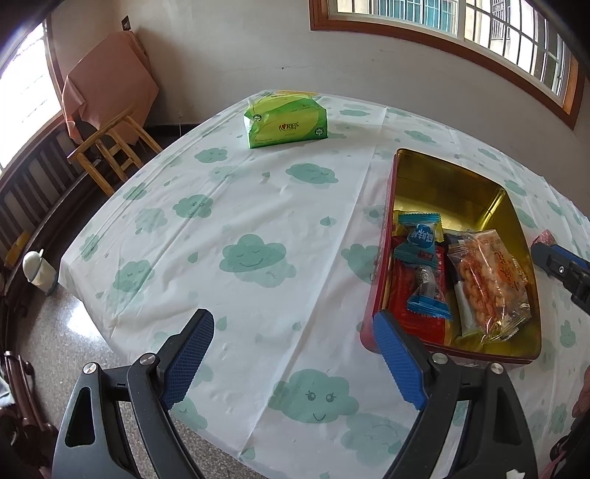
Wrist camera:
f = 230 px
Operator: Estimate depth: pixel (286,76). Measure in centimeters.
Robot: About 103.8 cm from the camera.
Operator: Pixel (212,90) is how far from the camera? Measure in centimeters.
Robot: 129.2 cm or so.
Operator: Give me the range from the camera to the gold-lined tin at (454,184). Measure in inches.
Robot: About 9.7 in.
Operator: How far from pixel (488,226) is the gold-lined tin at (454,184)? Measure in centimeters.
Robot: It's about 7.8 cm.
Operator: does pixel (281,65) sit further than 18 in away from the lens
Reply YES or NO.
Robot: YES
